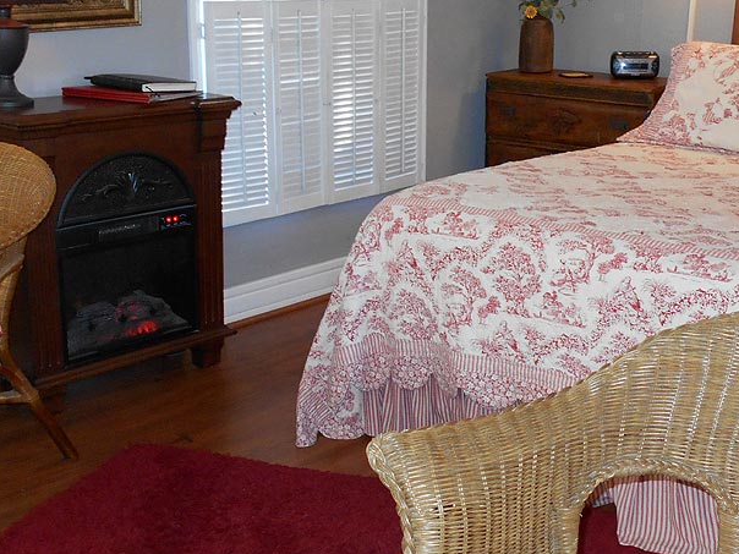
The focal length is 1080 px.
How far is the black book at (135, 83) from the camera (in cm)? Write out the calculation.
Endpoints: (86, 78), (197, 88)
Physical size ≈ 33.5 cm
Apparent size = √((197 - 86)² + (88 - 78)²) = 111 px
Distance from the camera = focal length × physical size / apparent size = 1080 × 33.5 / 111 = 325.9 cm
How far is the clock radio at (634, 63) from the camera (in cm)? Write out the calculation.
Endpoints: (609, 65), (660, 65)
Physical size ≈ 20.9 cm
Apparent size = 660 - 609 = 51 px
Distance from the camera = focal length × physical size / apparent size = 1080 × 20.9 / 51 = 442.6 cm
